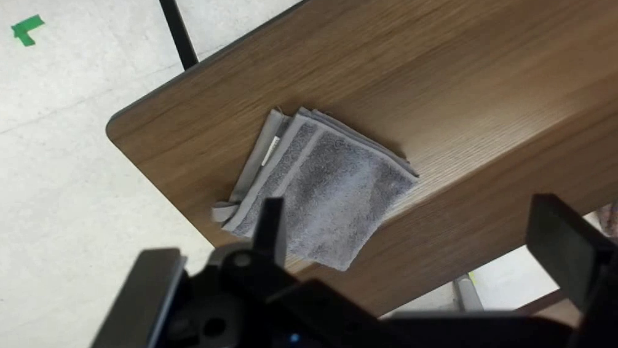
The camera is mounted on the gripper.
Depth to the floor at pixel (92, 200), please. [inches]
I'd estimate 52.6 in.
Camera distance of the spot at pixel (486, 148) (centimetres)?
Estimated at 53.2 cm.
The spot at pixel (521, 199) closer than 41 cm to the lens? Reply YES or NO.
NO
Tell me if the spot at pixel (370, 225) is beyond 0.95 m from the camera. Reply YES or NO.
NO
